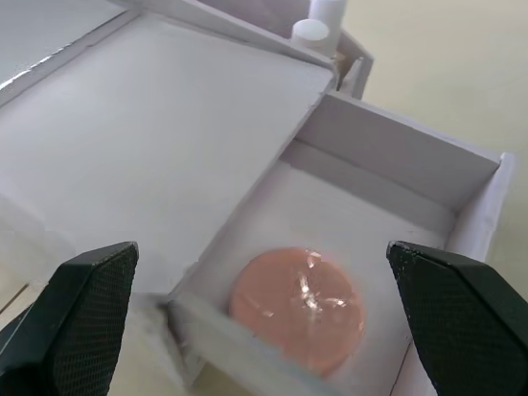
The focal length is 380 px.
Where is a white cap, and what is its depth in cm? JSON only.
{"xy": [310, 33], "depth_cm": 23.0}
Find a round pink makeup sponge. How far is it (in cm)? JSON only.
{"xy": [300, 304], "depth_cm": 15.5}
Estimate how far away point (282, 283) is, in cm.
16.1
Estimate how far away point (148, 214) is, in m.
0.142
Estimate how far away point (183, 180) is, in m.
0.152
